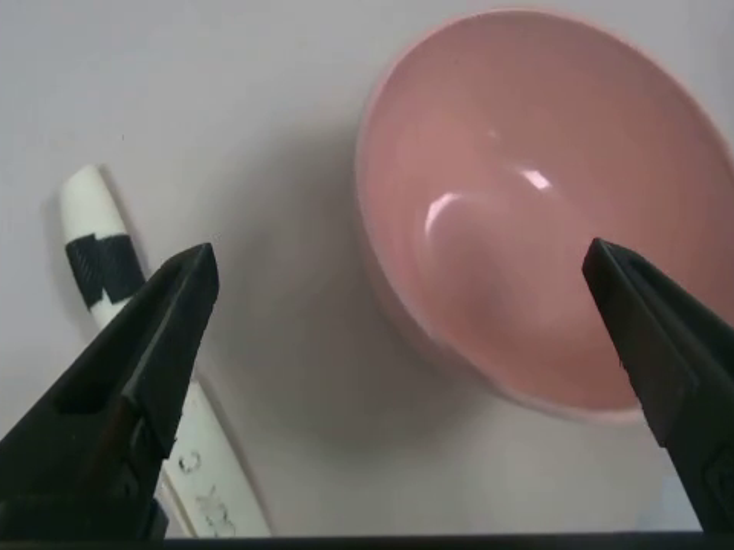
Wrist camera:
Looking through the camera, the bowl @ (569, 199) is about 23 cm away.
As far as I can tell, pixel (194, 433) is 18 cm from the camera.
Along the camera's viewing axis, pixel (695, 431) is 8 cm out.
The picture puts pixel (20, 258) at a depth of 20 cm.
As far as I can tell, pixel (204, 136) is 23 cm from the camera.
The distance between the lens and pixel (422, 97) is 20 cm.
